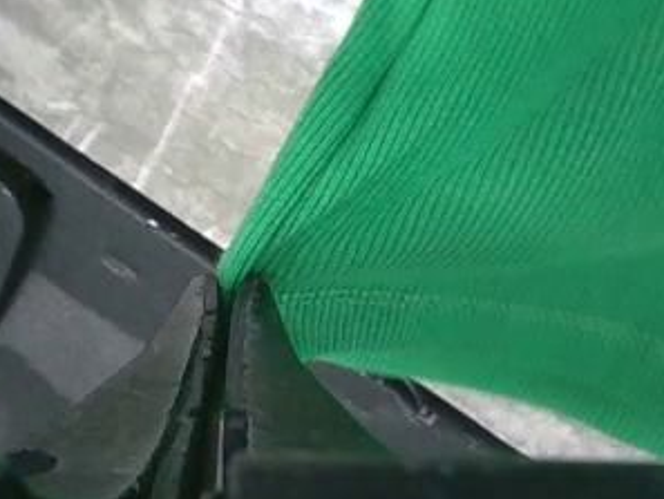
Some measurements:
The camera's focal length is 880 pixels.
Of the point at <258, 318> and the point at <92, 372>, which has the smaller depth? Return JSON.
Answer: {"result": "point at <258, 318>"}
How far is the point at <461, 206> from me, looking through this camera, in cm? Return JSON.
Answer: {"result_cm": 16.2}
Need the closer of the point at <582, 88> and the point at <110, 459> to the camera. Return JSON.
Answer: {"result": "point at <110, 459>"}
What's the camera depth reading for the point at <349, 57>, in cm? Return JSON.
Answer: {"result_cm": 15.4}
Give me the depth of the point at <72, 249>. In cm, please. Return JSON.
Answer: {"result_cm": 22.8}
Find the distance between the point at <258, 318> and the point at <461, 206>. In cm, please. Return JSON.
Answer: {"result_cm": 5.5}
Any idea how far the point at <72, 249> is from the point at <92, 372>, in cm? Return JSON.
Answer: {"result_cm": 3.6}
